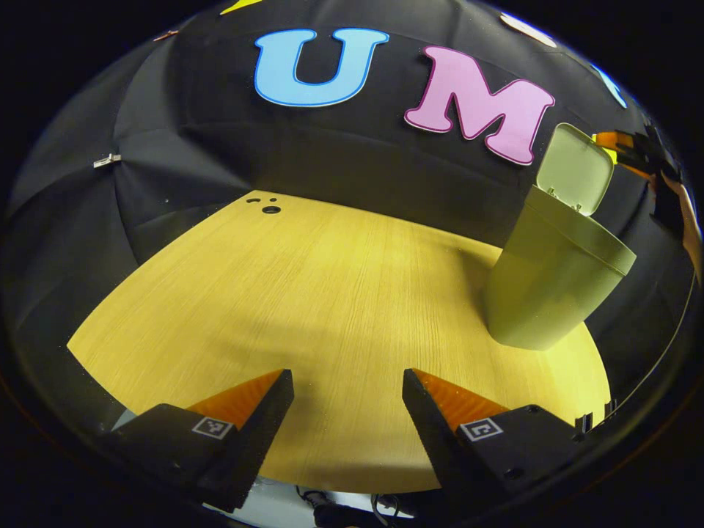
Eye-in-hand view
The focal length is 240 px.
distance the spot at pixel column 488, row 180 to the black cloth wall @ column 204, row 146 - 822 mm
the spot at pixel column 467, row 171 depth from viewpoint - 501 mm
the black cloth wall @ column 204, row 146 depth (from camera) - 533 mm
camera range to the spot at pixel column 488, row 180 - 499 mm
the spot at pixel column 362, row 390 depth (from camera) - 253 mm
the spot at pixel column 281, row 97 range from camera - 425 mm
